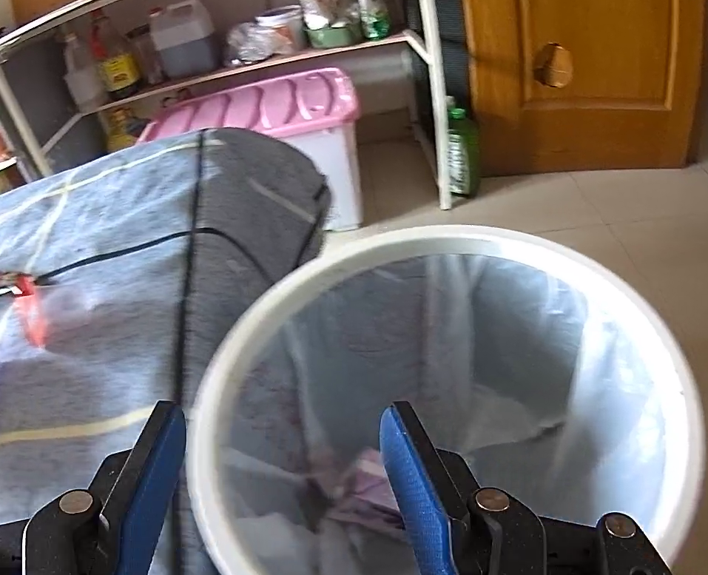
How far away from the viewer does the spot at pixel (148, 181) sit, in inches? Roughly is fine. 15in.
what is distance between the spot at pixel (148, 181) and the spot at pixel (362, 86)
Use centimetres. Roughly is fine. 106cm.
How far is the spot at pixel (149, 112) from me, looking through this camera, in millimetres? 1232mm.
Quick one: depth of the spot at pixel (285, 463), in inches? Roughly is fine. 10in.
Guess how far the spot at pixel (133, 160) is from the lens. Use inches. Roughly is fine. 17in.
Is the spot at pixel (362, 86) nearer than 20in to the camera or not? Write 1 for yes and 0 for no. 0
